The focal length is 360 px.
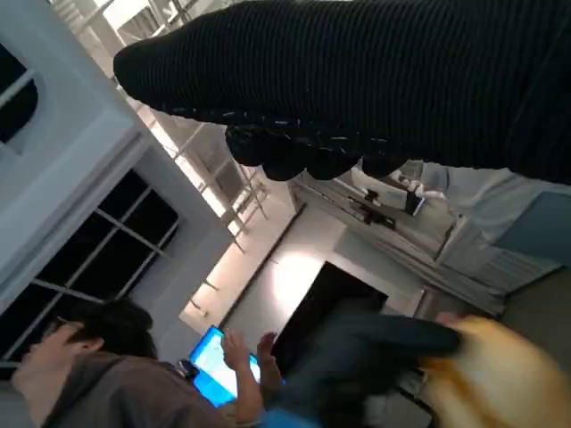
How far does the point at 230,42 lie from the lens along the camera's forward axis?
0.07 m

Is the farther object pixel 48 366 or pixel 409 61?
pixel 48 366

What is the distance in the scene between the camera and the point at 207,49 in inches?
2.96

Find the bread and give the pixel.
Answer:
(485,374)

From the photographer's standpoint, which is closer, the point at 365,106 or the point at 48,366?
the point at 365,106

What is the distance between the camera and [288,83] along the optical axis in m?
0.07

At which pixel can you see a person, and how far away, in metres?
(98, 374), 0.559 metres

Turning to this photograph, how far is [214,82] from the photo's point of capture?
77 mm

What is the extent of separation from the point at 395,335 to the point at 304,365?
5.0 centimetres

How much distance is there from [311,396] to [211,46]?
6.66 inches

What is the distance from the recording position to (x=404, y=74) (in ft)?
0.20

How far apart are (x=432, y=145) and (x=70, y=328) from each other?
0.86 m

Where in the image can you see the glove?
(356, 81)

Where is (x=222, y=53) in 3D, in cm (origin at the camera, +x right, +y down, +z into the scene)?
(-1.3, -3.3, 7.4)

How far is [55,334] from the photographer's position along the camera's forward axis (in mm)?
731

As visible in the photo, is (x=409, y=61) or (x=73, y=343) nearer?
(x=409, y=61)

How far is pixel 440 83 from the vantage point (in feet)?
0.20

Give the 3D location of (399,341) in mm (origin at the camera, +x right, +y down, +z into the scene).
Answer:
(57, 64, 179)

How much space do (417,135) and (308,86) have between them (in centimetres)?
2.2

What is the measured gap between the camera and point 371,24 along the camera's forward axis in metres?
0.06
